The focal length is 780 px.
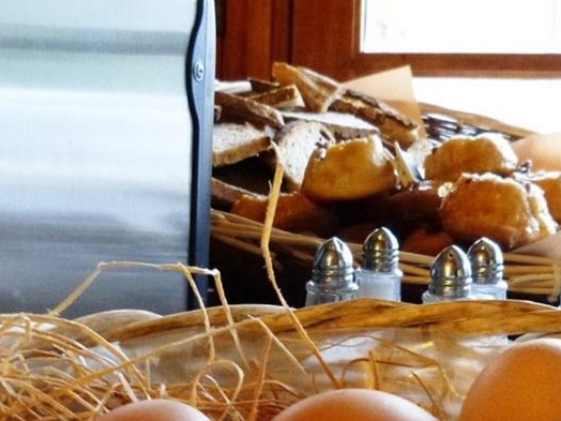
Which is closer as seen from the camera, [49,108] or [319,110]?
[49,108]

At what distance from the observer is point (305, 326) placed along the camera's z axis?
0.33 meters

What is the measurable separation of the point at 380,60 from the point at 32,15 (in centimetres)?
119

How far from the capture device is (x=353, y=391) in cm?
29

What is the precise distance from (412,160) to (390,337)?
616mm

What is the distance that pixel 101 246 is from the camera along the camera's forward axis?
0.52 meters

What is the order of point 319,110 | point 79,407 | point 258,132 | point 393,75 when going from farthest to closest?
point 393,75
point 319,110
point 258,132
point 79,407

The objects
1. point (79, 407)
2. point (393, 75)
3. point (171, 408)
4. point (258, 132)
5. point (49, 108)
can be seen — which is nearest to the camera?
point (171, 408)

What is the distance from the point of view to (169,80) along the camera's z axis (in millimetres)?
560

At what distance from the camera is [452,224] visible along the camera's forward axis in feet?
2.33

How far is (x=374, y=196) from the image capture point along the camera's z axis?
782 mm

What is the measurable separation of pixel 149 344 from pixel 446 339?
127 millimetres

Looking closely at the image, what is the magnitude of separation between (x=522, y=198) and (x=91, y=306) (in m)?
0.41

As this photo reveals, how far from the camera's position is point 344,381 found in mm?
336

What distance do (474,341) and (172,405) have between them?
14cm

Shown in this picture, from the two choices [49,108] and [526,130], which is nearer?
[49,108]

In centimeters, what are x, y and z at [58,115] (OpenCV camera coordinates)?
(-13, -6, 47)

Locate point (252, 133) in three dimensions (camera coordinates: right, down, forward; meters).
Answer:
(-0.03, -0.09, 0.86)

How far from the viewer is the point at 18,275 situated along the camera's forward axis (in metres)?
0.45

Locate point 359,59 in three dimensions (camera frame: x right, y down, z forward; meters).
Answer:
(0.16, -0.31, 1.57)

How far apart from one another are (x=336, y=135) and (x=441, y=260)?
1.67 feet

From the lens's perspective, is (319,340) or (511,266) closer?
(319,340)

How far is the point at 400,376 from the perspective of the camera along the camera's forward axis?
34cm
